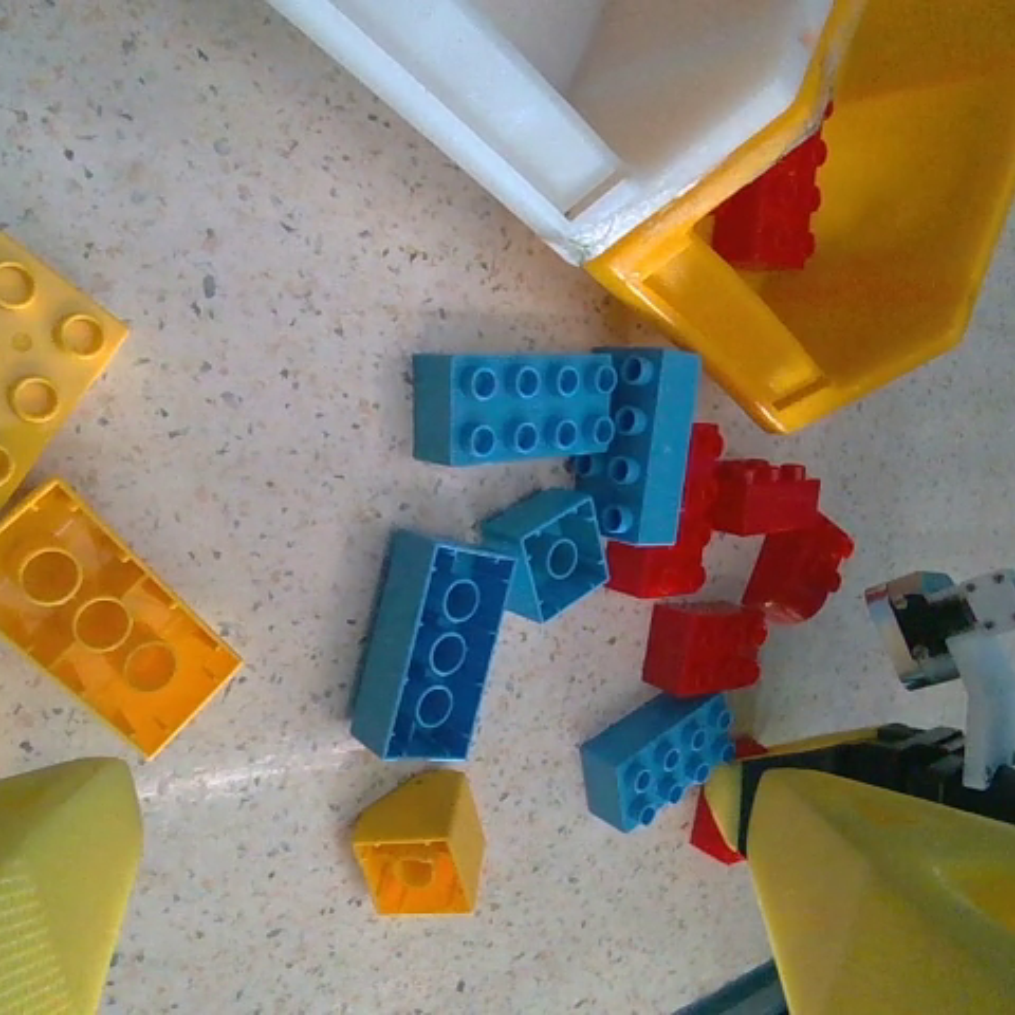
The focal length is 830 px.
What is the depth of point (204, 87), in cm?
19.6
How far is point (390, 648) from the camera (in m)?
0.237
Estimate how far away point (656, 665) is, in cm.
32.3
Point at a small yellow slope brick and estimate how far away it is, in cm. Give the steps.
Pixel: (421, 844)
Edges: (417, 774), (417, 914)
Span in pixels = 914 − 774 = 140 px
Physical span ≈ 4.2 cm
Depth = focal length × physical span ÷ span in pixels = 830 × 4.2 ÷ 140 = 24.9 cm
